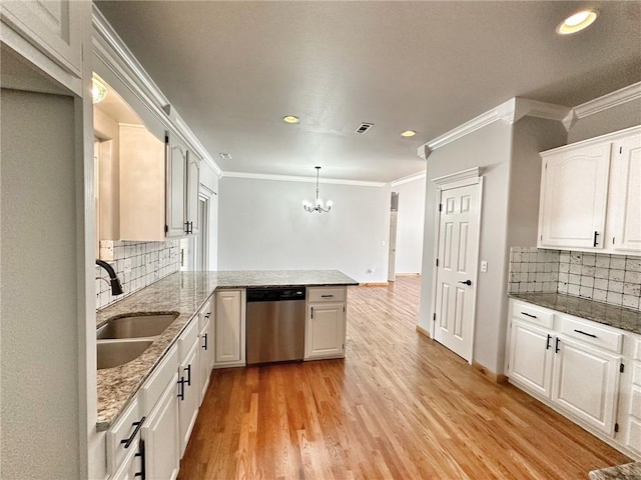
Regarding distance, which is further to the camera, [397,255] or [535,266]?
[397,255]

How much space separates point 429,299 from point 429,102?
2.54m

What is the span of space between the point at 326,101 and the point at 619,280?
119 inches

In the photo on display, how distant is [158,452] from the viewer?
1274 mm

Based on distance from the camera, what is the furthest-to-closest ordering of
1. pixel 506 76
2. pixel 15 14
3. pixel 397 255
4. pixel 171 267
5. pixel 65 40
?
pixel 397 255 > pixel 171 267 > pixel 506 76 > pixel 65 40 > pixel 15 14

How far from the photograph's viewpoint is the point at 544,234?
2.71 meters

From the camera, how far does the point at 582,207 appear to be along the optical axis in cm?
237

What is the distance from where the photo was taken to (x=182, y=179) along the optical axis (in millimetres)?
2662

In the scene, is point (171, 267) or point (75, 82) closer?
point (75, 82)

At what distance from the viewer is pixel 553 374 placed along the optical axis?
2314mm

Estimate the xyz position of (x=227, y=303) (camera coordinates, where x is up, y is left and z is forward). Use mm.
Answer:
(-643, 937, 2803)

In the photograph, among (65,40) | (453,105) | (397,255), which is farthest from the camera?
(397,255)

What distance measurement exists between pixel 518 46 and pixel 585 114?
61.9 inches

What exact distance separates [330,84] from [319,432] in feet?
8.90

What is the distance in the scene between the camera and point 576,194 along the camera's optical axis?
243 centimetres

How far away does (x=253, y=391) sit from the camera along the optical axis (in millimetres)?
2527

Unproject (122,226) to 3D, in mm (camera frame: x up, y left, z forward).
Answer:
(98, 1433, 2008)

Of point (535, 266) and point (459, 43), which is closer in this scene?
point (459, 43)

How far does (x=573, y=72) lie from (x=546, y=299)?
1.90m

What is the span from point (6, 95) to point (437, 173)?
3.91m

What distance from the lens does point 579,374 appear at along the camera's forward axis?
2.14m

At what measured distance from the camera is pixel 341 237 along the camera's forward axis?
700 centimetres

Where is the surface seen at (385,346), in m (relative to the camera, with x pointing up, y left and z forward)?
(-1.38, -0.83, 3.58)
